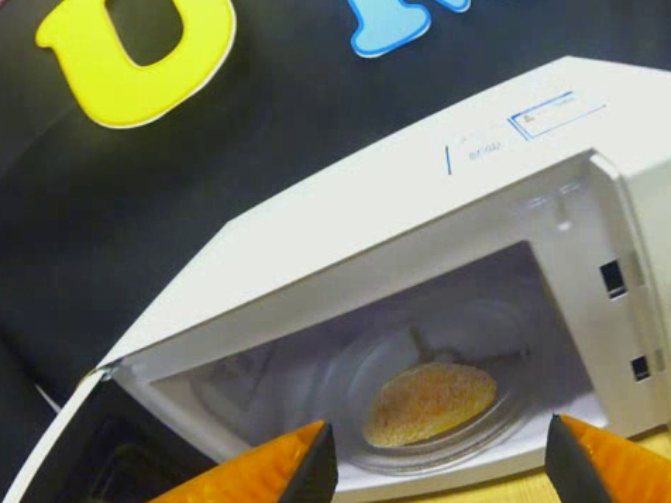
The Euclidean distance from point (83, 188) to the white microwave located at (656, 189) measures 27.8 inches.
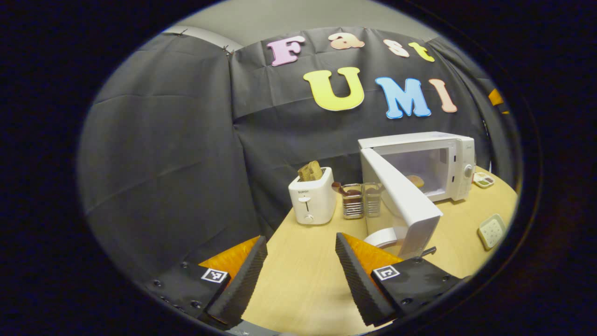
The Euclidean distance from point (176, 178) to the toaster located at (312, 200) measures 22.6 inches.
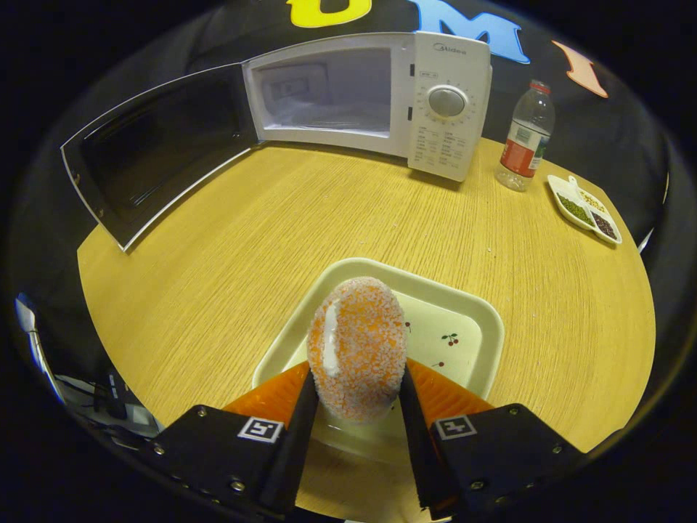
The Euclidean distance from the microwave located at (446, 102) to point (196, 184) measures 14.7 inches.
